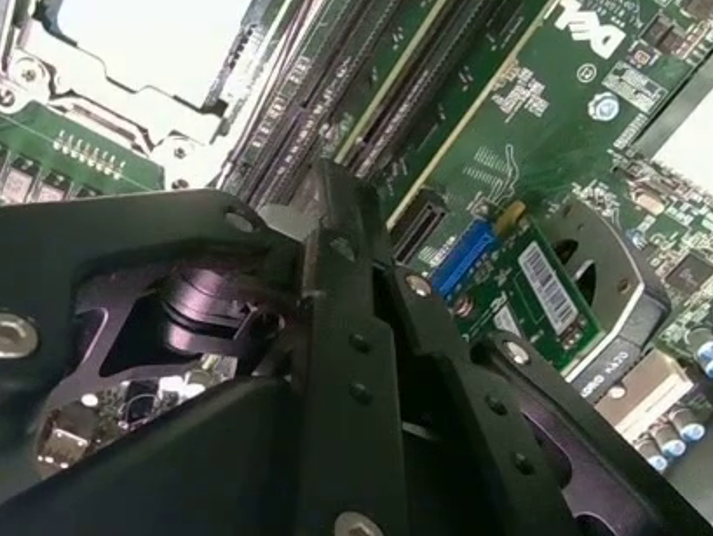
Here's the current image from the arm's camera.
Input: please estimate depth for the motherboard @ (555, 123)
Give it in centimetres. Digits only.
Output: 20.2
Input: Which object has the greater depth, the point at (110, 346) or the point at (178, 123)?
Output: point at (178, 123)
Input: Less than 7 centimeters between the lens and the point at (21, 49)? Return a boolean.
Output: False
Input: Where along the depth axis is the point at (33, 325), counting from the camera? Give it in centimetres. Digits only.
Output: 7.3
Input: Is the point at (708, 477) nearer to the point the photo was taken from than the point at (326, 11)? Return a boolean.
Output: False
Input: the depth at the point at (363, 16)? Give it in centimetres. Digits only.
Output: 18.1
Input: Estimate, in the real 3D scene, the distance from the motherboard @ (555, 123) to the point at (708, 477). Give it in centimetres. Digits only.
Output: 14.6
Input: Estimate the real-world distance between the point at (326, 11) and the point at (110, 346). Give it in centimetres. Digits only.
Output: 11.5
